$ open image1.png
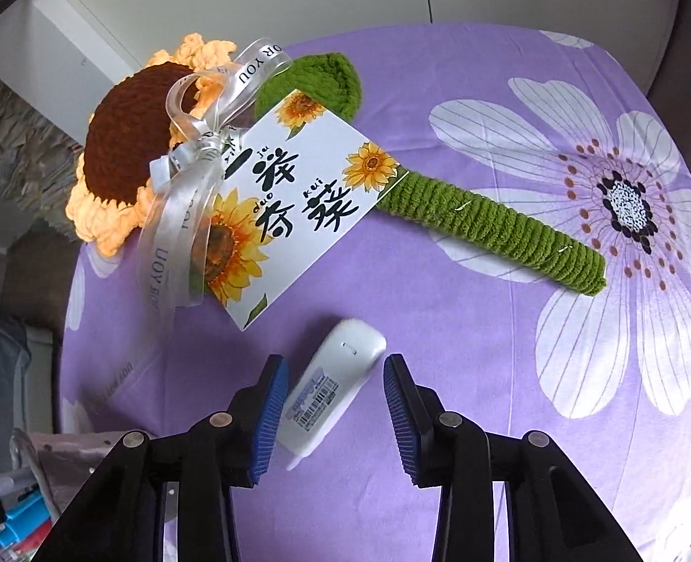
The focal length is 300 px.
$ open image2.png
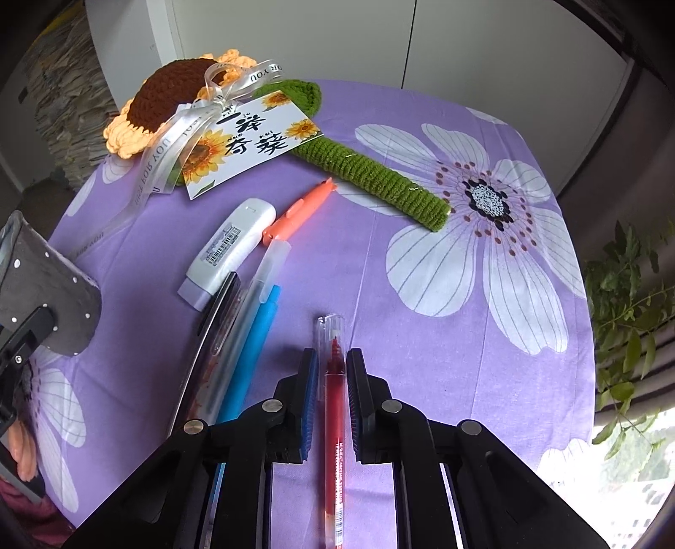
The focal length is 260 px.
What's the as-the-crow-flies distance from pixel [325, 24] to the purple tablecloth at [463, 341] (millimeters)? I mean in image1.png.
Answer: 486 mm
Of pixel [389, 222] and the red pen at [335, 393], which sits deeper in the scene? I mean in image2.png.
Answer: pixel [389, 222]
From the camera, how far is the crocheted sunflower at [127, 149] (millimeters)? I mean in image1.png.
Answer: 155 mm
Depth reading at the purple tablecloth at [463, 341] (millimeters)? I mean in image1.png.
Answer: 130 mm
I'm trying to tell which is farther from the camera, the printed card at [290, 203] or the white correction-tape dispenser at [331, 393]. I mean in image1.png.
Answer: the printed card
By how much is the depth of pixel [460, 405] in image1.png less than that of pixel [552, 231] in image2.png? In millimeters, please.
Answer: 57 mm
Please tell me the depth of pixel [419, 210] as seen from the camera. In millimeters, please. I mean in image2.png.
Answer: 160 mm
